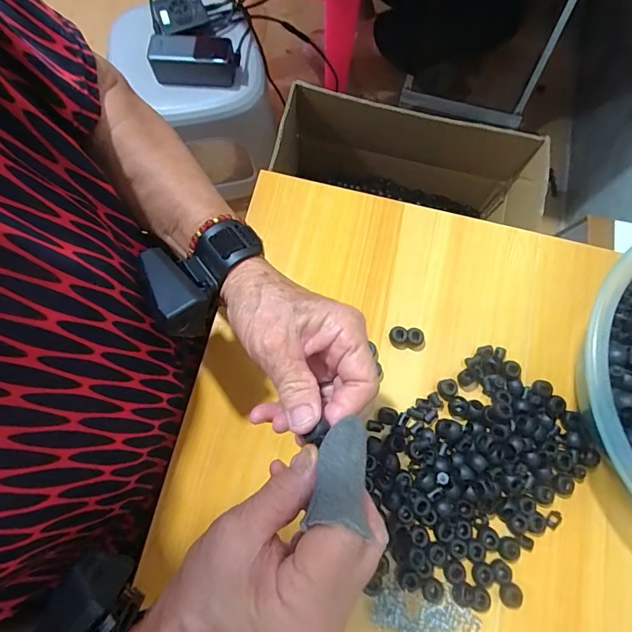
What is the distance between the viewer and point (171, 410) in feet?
1.194

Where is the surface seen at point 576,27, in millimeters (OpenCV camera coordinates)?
(593, -656, 956)

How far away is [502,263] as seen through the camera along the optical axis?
1.386ft

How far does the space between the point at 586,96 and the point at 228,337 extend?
3.859 feet

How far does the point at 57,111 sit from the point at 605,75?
1223 mm

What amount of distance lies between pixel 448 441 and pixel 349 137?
66.6cm

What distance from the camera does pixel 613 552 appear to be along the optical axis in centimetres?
36.1

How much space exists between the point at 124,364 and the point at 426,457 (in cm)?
25.5

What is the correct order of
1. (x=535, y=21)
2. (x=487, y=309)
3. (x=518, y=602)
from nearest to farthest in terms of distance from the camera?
(x=518, y=602) < (x=487, y=309) < (x=535, y=21)

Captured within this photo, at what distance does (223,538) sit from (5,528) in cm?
12.7

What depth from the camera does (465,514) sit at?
35.9 centimetres

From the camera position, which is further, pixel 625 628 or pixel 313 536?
pixel 625 628

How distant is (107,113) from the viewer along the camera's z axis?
296 mm

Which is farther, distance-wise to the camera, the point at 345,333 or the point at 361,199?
the point at 361,199

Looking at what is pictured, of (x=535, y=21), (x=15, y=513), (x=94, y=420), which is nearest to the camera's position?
(x=15, y=513)

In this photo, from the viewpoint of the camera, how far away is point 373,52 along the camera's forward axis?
35.09 inches

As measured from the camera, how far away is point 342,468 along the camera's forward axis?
0.213m

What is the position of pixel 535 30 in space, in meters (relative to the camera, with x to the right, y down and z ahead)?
(0.579, -0.754, 1.109)

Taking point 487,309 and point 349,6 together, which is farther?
point 349,6

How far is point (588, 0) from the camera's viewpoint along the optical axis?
882mm

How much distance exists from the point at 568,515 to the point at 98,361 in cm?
40.1

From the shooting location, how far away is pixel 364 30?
2.904ft

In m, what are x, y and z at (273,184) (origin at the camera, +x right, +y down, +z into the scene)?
(-0.045, -0.140, 0.445)
